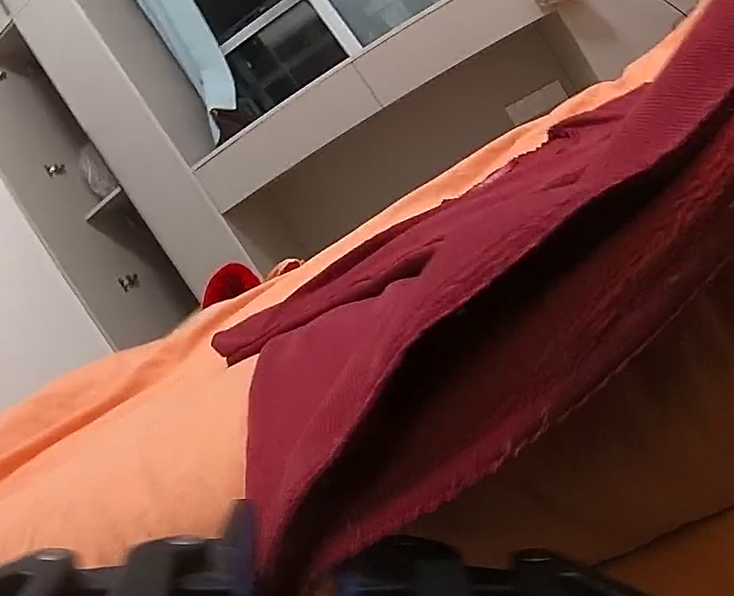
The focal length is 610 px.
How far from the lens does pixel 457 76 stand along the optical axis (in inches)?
89.46

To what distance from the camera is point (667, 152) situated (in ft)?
0.330

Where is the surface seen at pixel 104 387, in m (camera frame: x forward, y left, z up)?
(0.710, 0.325, -0.107)

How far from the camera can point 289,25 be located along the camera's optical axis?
2.539 m

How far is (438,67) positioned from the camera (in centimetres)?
182.1

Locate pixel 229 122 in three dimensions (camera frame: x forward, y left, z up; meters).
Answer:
(2.158, 0.489, 0.653)

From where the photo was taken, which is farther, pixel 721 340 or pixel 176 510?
pixel 176 510

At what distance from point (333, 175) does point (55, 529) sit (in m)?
2.263

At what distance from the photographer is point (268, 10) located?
96.81 inches

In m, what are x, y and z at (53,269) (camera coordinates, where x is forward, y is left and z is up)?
(1.983, 1.102, 0.125)

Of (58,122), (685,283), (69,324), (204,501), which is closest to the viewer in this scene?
(685,283)

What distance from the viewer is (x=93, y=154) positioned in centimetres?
222.7

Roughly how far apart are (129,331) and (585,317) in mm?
2291

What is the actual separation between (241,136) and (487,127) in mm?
948

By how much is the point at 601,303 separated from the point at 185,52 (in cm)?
255.1

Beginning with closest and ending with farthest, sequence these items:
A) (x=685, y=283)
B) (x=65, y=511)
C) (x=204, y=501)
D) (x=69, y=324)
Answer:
(x=685, y=283) → (x=204, y=501) → (x=65, y=511) → (x=69, y=324)

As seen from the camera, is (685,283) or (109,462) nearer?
(685,283)

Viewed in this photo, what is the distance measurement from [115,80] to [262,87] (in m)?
0.794

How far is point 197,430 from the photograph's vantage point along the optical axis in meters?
0.283

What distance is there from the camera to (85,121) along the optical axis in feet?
6.774

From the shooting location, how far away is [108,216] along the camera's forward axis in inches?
92.27

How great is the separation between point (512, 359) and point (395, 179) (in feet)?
7.838
